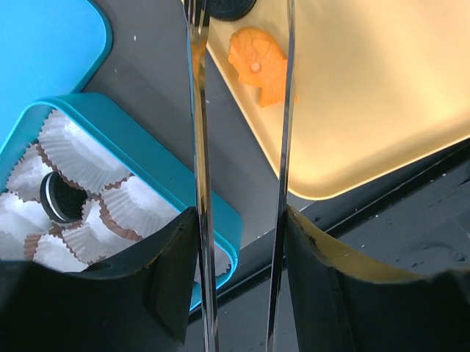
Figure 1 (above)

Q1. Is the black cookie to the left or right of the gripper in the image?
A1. left

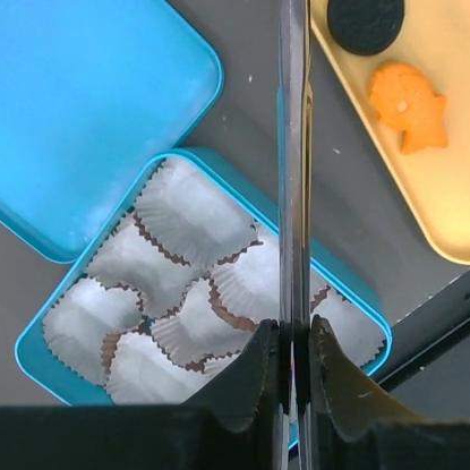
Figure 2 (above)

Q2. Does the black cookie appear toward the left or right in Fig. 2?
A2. right

